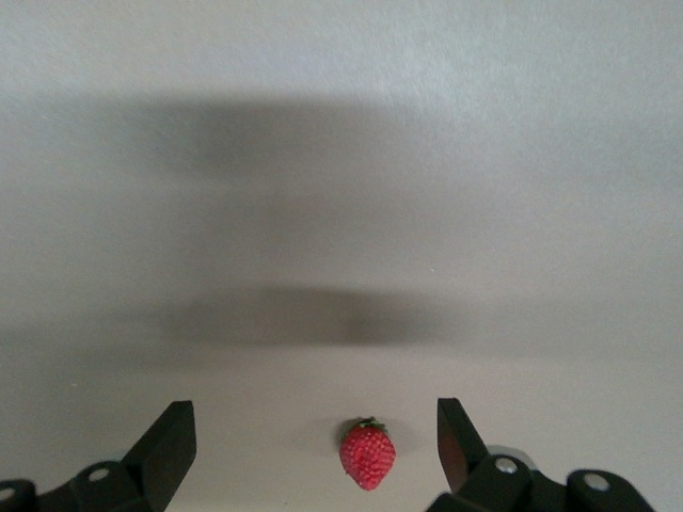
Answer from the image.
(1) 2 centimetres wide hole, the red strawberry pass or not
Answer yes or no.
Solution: No.
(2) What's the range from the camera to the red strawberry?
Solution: Around 22.8 centimetres.
